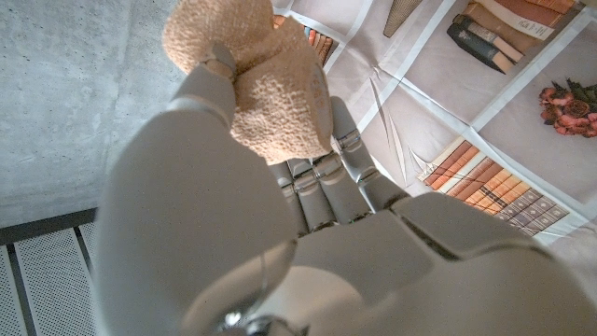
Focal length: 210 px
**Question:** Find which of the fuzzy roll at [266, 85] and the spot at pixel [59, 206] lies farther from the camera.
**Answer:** The spot at pixel [59, 206].

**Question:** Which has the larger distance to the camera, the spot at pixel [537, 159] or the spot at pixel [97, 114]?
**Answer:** The spot at pixel [97, 114].

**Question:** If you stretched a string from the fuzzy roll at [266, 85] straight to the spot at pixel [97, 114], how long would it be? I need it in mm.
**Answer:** 1103 mm.

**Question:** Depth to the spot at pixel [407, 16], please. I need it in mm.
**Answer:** 417 mm.

